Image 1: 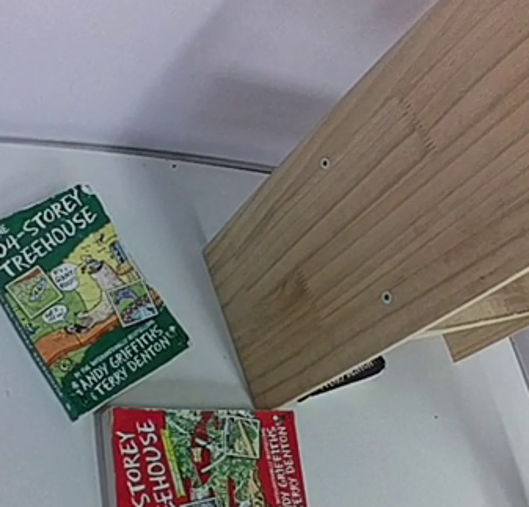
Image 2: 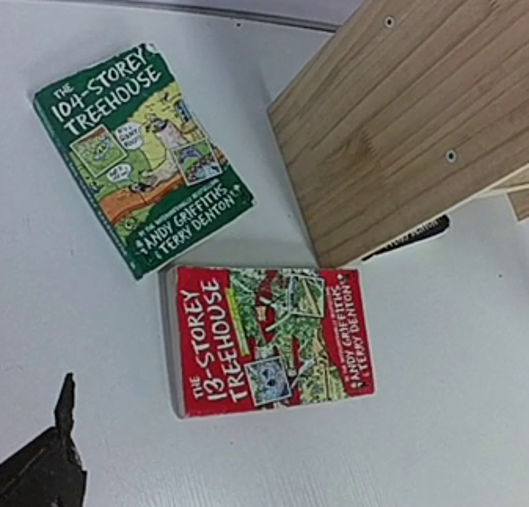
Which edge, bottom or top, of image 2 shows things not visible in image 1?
bottom
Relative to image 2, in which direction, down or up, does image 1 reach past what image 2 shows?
up
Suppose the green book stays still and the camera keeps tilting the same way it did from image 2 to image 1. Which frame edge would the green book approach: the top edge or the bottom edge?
the bottom edge
